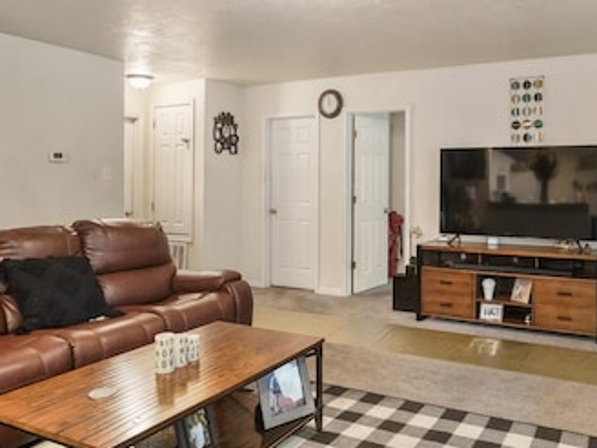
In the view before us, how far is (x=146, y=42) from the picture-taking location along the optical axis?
447cm

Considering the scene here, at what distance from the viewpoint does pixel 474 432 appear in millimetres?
2533

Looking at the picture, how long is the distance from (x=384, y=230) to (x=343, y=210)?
78cm

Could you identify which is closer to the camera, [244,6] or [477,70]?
[244,6]

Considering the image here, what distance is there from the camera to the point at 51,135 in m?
4.86

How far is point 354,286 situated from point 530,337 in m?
2.12

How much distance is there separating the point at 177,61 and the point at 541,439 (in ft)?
14.0

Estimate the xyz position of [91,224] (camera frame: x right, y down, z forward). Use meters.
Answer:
(-1.30, -0.01, 3.78)

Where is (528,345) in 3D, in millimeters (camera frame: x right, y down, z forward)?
(1726, 905, 3807)

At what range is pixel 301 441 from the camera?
2.57m

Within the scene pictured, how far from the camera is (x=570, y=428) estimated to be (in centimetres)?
248

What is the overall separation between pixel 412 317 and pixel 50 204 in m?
3.22

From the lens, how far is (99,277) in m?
3.64

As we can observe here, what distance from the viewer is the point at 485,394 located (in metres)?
2.96

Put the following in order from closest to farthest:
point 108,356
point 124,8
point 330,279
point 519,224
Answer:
point 108,356 → point 124,8 → point 519,224 → point 330,279

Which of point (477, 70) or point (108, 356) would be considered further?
point (477, 70)

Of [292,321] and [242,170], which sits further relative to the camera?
[242,170]

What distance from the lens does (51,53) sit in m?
4.79

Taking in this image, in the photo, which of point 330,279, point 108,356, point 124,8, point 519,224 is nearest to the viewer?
point 108,356

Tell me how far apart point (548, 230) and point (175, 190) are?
406 centimetres

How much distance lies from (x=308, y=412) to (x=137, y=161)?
4.88 m

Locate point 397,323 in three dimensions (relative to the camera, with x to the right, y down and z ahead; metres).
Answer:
(0.88, 0.84, 4.56)

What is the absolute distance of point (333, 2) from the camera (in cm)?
319
